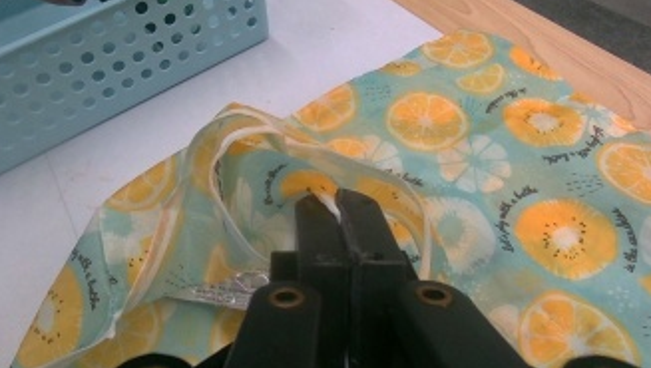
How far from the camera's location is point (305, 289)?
74 mm

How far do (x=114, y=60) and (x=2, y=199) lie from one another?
0.12 m

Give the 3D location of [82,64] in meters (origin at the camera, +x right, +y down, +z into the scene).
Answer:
(-0.155, -0.076, 0.267)

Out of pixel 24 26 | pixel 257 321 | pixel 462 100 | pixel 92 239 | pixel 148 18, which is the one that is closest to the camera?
pixel 257 321

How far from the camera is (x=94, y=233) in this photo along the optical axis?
0.20m

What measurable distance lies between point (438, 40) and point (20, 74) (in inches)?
11.06

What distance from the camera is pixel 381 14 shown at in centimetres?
36.8

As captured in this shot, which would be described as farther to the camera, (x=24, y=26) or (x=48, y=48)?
(x=24, y=26)

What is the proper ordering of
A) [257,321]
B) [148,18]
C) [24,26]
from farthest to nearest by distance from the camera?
[24,26] → [148,18] → [257,321]

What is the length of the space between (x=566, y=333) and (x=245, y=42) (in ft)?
0.93

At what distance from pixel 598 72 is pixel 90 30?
1.172ft

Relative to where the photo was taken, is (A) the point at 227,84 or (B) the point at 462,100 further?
(A) the point at 227,84

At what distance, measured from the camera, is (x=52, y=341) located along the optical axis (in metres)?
0.18

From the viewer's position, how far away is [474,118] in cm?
28.8

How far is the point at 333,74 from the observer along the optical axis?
1.074 ft

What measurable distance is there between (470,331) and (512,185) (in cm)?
21.2

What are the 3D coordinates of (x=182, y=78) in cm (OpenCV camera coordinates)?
(-10.9, -8.0, 32.5)

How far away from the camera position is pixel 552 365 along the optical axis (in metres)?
0.20

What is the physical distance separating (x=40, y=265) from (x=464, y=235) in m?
0.25

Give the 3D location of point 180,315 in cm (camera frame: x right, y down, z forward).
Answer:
(-7.5, 6.8, 21.6)

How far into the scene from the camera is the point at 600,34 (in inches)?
51.23

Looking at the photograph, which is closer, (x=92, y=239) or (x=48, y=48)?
(x=92, y=239)

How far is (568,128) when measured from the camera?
27.5cm
